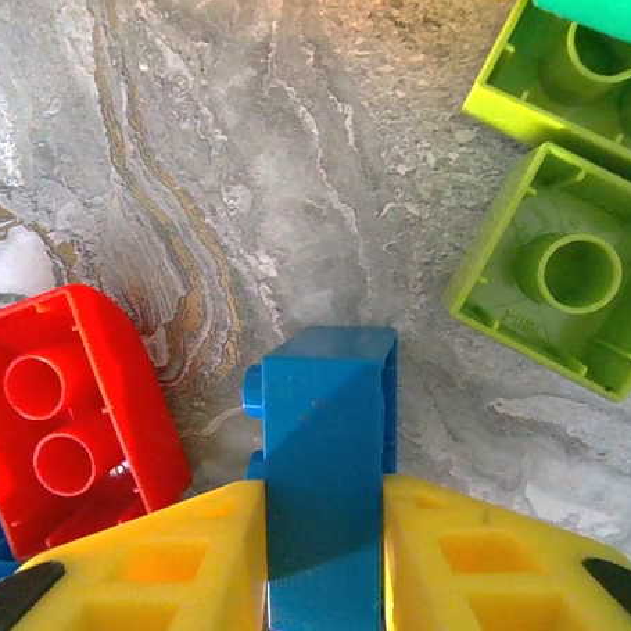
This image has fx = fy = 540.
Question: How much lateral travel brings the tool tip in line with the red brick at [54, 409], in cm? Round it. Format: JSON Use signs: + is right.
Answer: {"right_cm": -5}

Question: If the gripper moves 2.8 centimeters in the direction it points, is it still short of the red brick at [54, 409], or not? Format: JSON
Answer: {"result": false}

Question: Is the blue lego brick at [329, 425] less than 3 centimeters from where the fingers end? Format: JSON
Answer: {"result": true}

